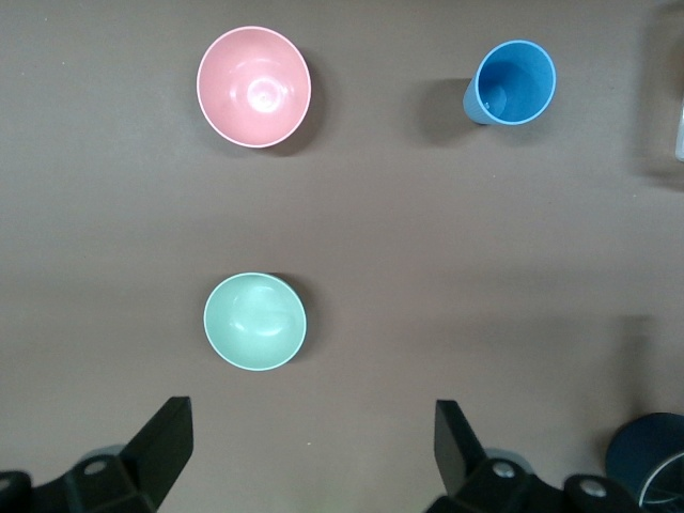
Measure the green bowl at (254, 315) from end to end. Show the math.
Physical size ~ 13.6 cm
Edges: (204, 321), (306, 321)
Size in the image = 306 - 204 = 102 px
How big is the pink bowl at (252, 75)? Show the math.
Physical size ~ 13.6 cm
Edges: (253, 27), (253, 146)
Size in the image = 146 - 27 = 119 px
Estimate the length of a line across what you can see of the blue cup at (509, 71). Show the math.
Physical size ~ 9.7 cm
Edges: (509, 41), (509, 124)
Size in the image = 124 - 41 = 83 px
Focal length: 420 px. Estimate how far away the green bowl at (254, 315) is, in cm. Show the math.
Depth = focal length * physical size / size in the image = 420 * 13.6 / 102 = 56.0 cm
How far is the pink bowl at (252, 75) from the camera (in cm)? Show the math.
Depth = focal length * physical size / size in the image = 420 * 13.6 / 119 = 48.0 cm
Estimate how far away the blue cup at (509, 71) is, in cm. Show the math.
Depth = focal length * physical size / size in the image = 420 * 9.7 / 83 = 49.1 cm
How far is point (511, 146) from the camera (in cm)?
53.6
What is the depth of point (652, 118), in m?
0.524
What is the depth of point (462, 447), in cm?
11.5
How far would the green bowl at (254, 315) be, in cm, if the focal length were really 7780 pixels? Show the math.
Depth = focal length * physical size / size in the image = 7780 * 13.6 / 102 = 1037.3 cm
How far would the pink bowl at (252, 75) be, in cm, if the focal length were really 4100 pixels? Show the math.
Depth = focal length * physical size / size in the image = 4100 * 13.6 / 119 = 468.6 cm
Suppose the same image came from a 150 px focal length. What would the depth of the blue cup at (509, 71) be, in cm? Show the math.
Depth = focal length * physical size / size in the image = 150 * 9.7 / 83 = 17.5 cm
